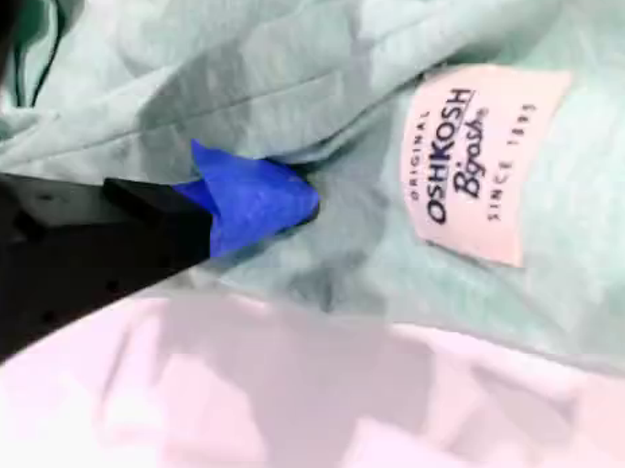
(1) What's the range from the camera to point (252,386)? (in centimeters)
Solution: Approx. 13.9 centimeters.
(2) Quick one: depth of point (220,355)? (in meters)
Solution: Approx. 0.145 meters.
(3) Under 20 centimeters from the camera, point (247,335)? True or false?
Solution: True.
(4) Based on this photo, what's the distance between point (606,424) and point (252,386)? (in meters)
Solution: Approx. 0.083 meters.
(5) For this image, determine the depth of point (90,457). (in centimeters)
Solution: Approx. 16.7 centimeters.
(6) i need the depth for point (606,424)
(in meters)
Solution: Approx. 0.092 meters.
